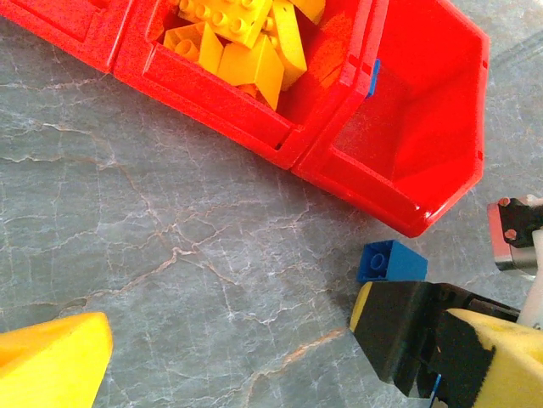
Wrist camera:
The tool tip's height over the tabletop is 4.8 inches.
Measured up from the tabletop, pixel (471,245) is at 0.0 inches.
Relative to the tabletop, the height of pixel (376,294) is 2.0 inches.
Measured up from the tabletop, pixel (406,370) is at 2.8 inches.
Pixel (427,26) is 2.3 inches above the tabletop.
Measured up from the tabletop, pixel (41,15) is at 1.3 inches.
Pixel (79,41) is 1.4 inches above the tabletop.
